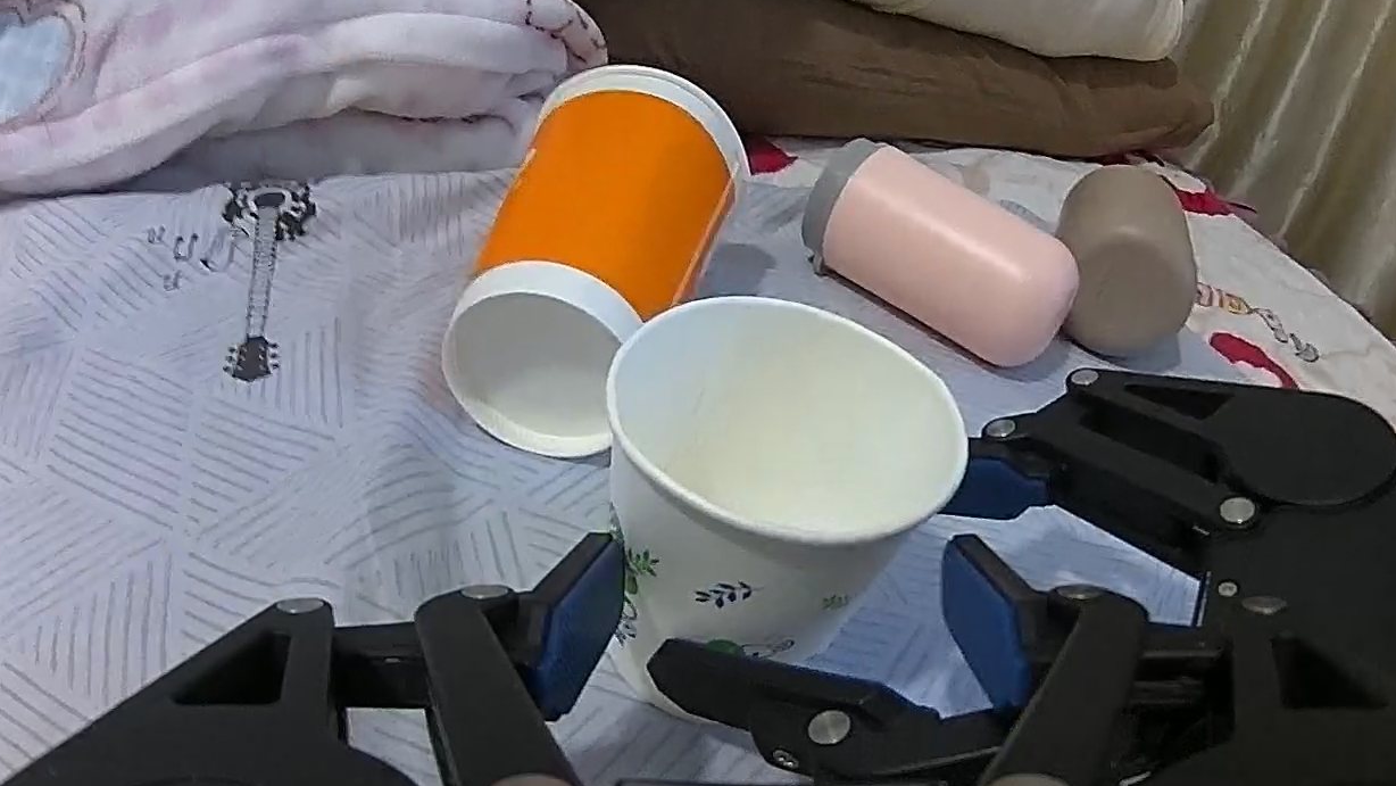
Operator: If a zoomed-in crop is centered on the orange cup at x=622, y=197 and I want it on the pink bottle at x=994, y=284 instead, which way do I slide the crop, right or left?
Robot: right
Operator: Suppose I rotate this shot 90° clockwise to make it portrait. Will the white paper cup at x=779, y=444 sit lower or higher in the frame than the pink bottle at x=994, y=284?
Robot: higher
